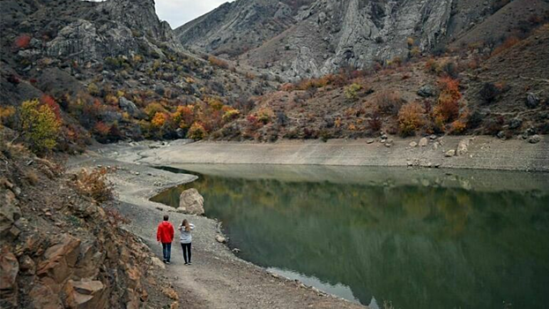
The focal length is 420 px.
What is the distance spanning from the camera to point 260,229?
76.8ft

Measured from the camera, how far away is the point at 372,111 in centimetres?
5994

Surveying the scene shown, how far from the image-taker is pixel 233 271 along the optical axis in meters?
14.6

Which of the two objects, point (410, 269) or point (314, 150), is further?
point (314, 150)

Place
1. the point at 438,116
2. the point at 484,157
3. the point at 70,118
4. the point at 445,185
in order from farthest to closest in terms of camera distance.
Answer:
the point at 70,118 > the point at 438,116 > the point at 484,157 > the point at 445,185

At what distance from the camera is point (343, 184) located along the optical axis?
3850 centimetres

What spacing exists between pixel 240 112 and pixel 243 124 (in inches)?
379

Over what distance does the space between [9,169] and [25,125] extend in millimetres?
38811

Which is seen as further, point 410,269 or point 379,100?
point 379,100

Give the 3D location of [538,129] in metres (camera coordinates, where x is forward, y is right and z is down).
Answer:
(41.75, 26.35, -2.50)

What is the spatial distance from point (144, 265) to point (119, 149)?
204ft

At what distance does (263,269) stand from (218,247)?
3409 mm

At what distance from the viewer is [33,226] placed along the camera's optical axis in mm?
6332

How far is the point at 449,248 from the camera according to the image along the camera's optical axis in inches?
729

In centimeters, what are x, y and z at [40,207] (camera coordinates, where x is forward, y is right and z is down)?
(716, -401, 90)

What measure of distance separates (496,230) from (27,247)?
2125 cm

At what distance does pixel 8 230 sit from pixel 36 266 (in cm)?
62

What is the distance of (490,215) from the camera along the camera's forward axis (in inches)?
955

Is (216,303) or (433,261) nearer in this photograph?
(216,303)

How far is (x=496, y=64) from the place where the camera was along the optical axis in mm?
57156

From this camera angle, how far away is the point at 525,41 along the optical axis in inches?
2213

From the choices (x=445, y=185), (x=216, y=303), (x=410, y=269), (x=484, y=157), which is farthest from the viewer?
(x=484, y=157)

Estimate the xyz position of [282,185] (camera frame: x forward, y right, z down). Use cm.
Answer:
(4028, 76, 301)
